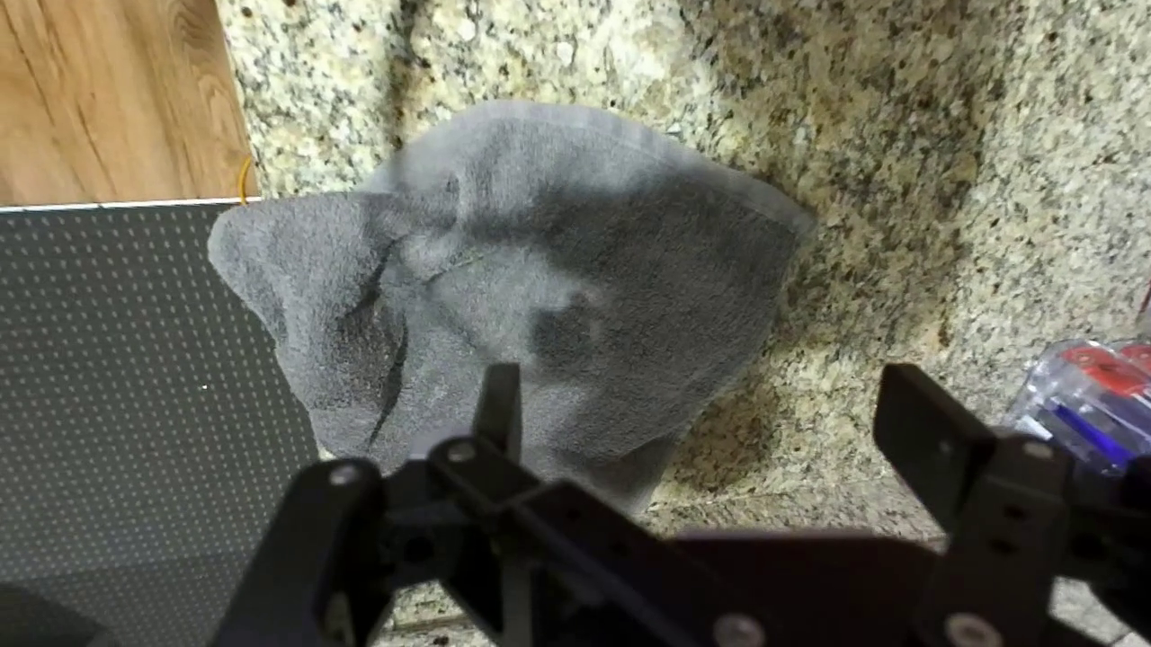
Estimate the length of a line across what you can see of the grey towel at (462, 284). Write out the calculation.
Physical span ≈ 35.7 cm
Endpoints: (208, 241), (768, 337)
Span in pixels = √((768 − 208)² + (337 − 241)²) = 568 px
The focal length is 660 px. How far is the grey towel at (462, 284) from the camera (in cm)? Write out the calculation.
Depth = focal length × physical span / span in pixels = 660 × 35.7 / 568 = 41.5 cm
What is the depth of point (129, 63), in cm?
107.5
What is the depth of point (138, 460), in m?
1.459
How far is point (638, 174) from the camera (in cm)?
39.5
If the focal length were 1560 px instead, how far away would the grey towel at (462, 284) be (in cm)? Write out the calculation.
Depth = focal length × physical span / span in pixels = 1560 × 35.7 / 568 = 98.0 cm
